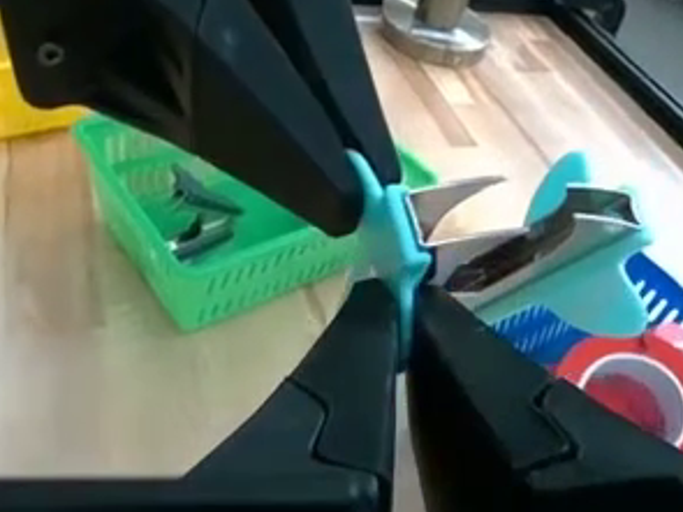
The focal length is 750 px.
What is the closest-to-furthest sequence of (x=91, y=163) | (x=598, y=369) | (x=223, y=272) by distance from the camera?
1. (x=598, y=369)
2. (x=223, y=272)
3. (x=91, y=163)

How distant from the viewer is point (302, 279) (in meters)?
0.385

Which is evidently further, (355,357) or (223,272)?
(223,272)

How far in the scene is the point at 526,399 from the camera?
2.85 inches

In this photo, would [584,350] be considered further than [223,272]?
No

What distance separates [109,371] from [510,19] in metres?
0.528

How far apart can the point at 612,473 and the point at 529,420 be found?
0.010m

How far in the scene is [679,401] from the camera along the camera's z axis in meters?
0.293

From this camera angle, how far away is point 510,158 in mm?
528

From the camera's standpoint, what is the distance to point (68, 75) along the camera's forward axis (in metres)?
0.144

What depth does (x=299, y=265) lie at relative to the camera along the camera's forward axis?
0.370 m

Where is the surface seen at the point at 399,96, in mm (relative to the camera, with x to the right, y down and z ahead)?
(43, -119, 555)

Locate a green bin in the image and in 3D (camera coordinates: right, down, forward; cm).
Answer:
[211, 223], at (-6.8, -1.8, 39.6)

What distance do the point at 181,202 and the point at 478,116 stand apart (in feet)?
0.845

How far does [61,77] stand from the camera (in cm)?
14.4

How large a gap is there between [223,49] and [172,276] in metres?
0.216

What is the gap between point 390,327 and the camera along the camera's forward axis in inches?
3.55

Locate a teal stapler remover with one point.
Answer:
[535,230]

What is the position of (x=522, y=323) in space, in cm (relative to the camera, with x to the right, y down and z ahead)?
(8.5, 3.1, 36.1)
